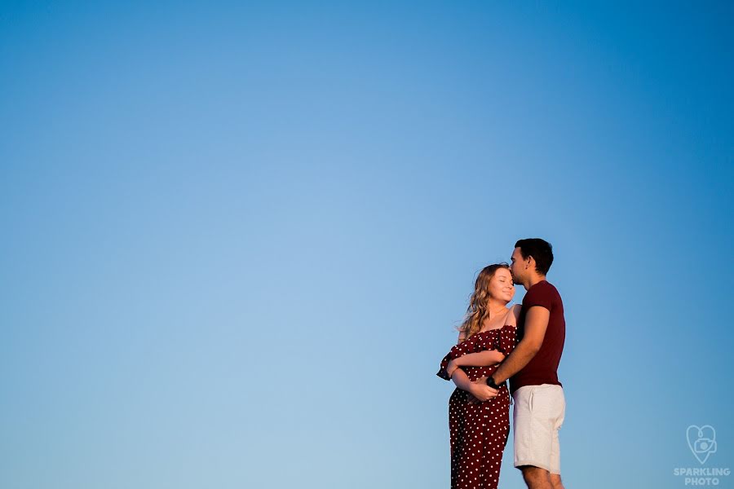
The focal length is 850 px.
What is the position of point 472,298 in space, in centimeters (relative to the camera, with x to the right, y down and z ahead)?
(98, 50, 786)

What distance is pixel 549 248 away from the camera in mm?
7430

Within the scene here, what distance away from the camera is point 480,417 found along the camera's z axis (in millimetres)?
7172

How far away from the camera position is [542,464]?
6633mm

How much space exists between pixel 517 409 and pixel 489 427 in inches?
13.2

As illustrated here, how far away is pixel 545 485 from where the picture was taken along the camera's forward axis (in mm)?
6637

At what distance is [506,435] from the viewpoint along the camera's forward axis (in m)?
7.21

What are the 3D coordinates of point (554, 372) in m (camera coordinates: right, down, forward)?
(1.54, 1.05, 6.95)

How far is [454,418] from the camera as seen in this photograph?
745cm

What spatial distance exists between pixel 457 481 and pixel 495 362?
1053 millimetres

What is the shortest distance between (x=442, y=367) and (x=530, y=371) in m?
1.05

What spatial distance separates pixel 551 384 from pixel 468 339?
959mm

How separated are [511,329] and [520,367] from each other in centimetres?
58

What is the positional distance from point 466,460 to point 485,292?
1545mm

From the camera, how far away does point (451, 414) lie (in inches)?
295

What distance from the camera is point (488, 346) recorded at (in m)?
7.37

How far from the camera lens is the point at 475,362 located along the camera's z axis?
289 inches

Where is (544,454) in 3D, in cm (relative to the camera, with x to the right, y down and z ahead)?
(140, 165, 666)
